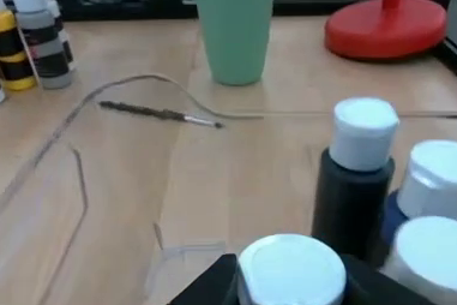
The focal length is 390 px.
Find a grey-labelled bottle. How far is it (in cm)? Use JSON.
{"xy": [35, 17], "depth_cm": 38.4}
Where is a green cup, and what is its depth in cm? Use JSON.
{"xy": [233, 5], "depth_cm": 36.8}
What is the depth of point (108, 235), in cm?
25.8
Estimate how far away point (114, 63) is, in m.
0.483
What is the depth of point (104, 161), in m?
0.323
